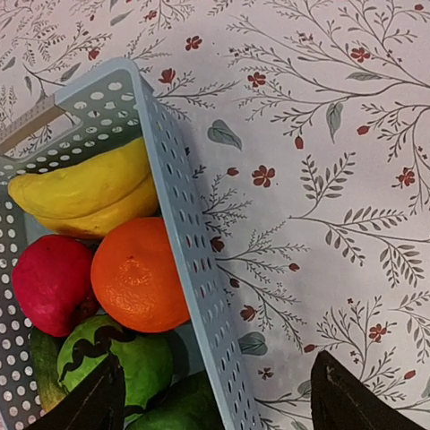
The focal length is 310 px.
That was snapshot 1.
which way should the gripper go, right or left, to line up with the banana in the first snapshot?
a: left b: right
a
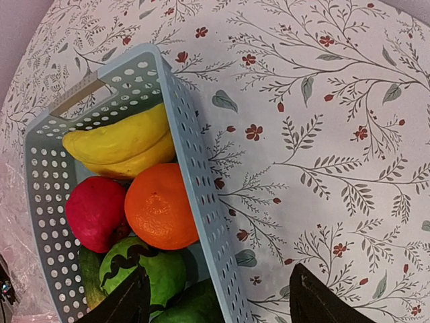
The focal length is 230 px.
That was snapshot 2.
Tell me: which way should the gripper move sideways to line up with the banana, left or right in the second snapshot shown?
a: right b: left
b
